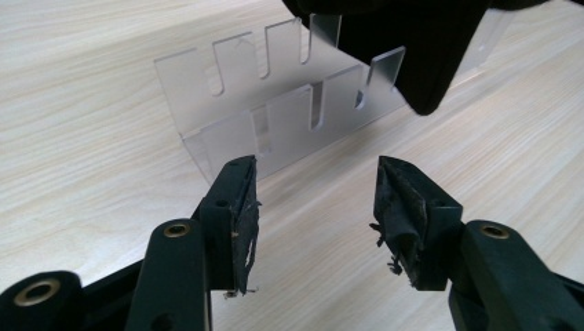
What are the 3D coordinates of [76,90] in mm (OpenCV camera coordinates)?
(-185, -64, 255)

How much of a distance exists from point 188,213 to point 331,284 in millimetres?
99

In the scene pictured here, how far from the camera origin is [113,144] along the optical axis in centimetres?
22.1

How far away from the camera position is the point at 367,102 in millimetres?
213

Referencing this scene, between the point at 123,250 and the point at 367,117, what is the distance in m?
0.190

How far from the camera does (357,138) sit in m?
0.238

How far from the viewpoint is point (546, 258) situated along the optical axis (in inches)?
7.30

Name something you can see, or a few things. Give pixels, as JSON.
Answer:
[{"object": "cap", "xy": [437, 53]}, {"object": "clear rack", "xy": [276, 117]}]

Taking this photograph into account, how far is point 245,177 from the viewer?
9.1cm

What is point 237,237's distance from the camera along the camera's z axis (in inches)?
2.98

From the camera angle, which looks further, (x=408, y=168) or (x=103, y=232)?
(x=103, y=232)

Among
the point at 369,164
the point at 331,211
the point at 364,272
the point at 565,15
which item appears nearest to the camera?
the point at 364,272

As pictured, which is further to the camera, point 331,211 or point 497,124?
point 497,124

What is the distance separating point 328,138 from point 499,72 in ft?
0.733

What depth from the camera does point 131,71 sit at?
27.4cm

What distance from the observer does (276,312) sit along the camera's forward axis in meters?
0.159

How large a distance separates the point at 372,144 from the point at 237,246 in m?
0.182

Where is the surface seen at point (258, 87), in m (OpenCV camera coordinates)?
(-0.025, -0.059, 0.227)
